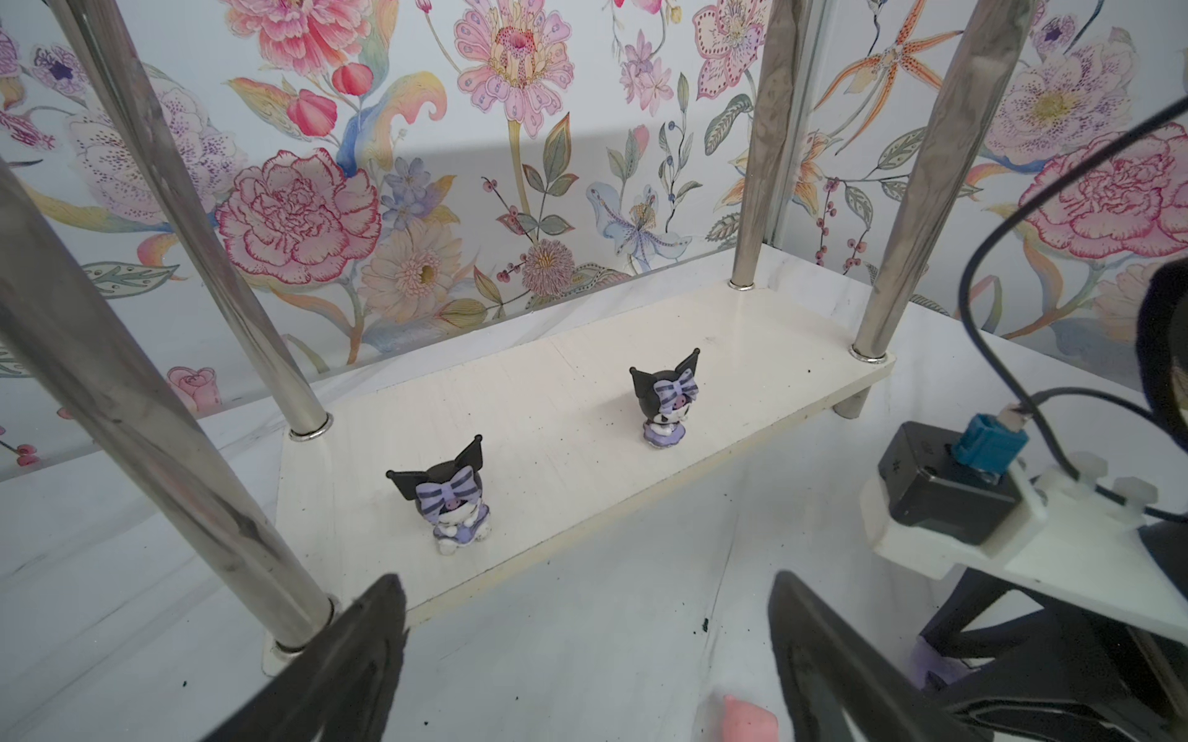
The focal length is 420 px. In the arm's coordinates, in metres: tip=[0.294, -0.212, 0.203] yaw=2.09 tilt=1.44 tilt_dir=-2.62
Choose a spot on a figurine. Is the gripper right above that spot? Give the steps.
Figurine: pixel (447, 488)
Where the gripper would land: below the picture
Gap right in the picture ≈ -0.074 m
Gap up in the picture ≈ 0.099 m
Picture right, in the arm's axes = (cos(yaw), sin(yaw)) = (cos(2.09), sin(2.09)) = (-0.496, 0.868)
Picture up, in the arm's axes = (-sin(yaw), cos(yaw)) = (-0.868, -0.496)
Move = gap right · picture right + gap up · picture up = -0.074 · (-0.496, 0.868) + 0.099 · (-0.868, -0.496) = (-0.049, -0.113) m
Target = tip + move = (0.294, -0.212) + (-0.049, -0.113) = (0.245, -0.325) m
Distance to move = √((-0.049)² + (-0.113)²) = 0.123 m
Lined up (within 0.02 m)? 0.123 ≥ 0.02, so no
